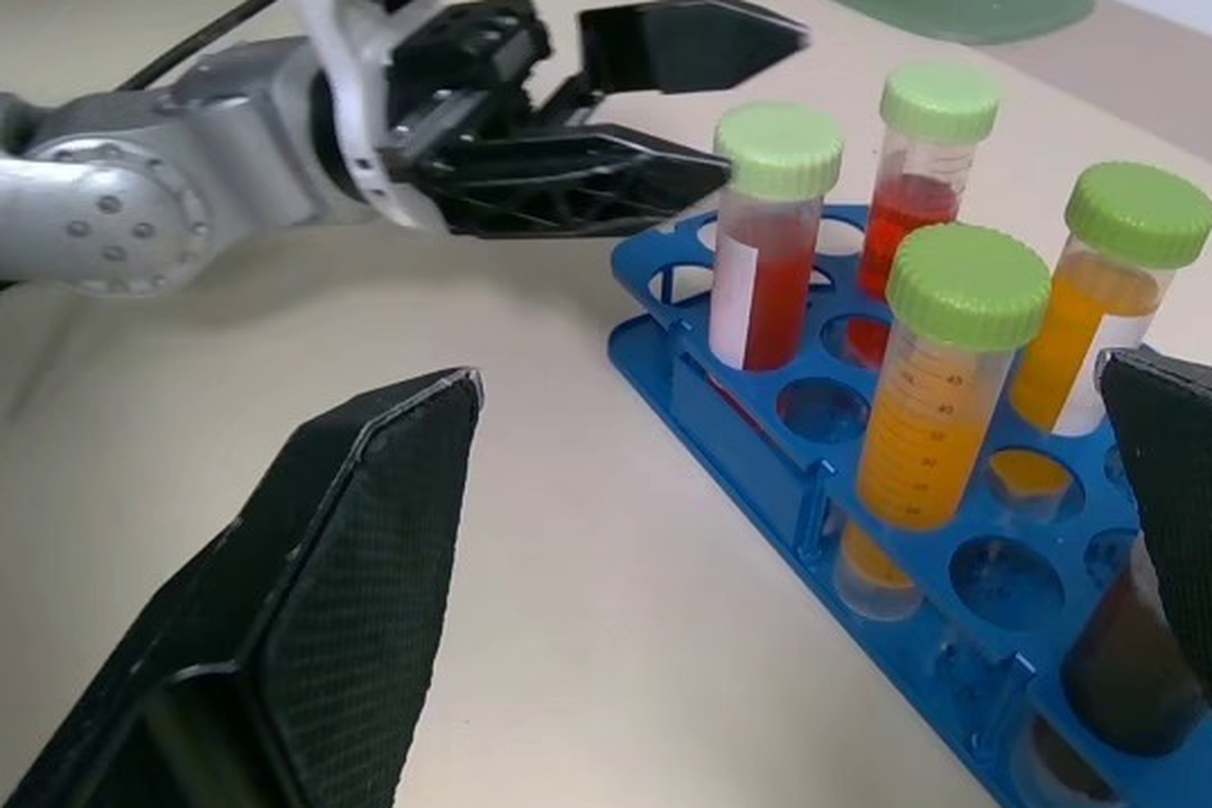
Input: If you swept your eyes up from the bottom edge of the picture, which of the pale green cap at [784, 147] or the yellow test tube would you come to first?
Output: The yellow test tube
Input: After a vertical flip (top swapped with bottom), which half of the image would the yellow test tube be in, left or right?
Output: Right
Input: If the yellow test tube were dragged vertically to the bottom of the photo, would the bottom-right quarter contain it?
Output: Yes
